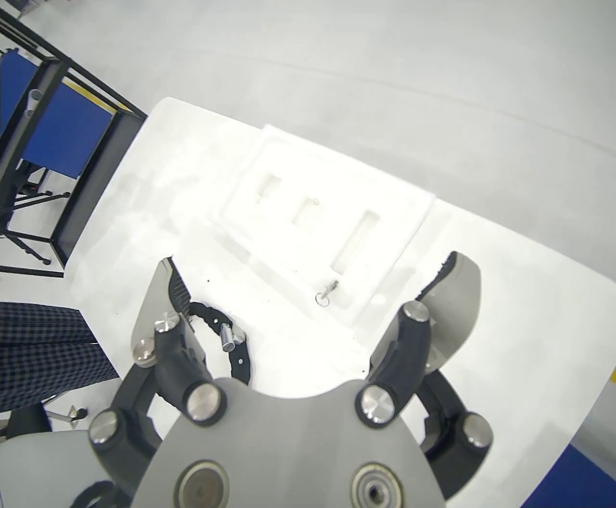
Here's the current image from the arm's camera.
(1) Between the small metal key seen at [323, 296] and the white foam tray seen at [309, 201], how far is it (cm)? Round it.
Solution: Around 15 centimeters.
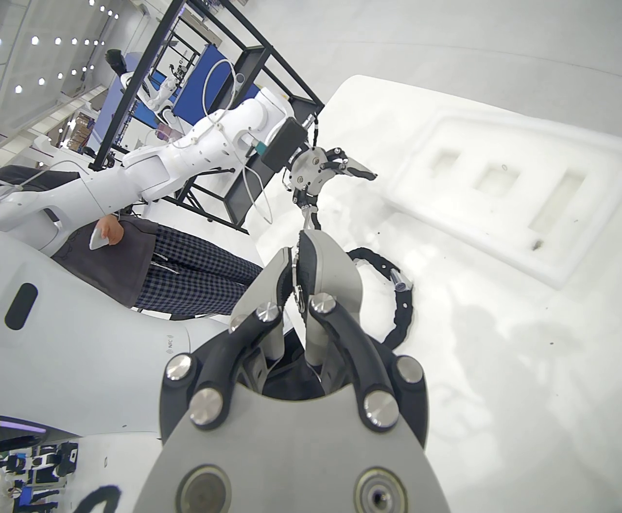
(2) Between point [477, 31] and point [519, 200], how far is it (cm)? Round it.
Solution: Around 146 centimeters.
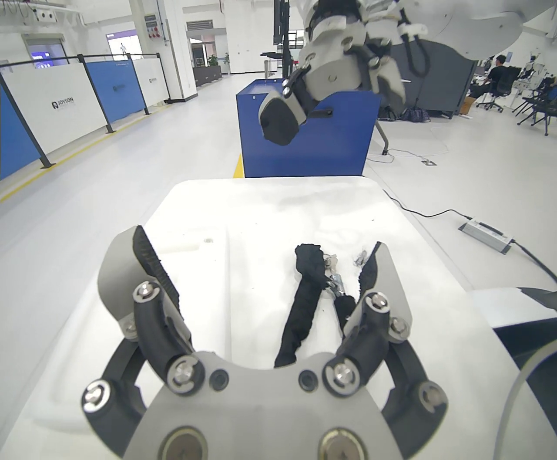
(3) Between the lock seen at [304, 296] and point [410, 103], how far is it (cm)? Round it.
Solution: Around 475 centimeters.
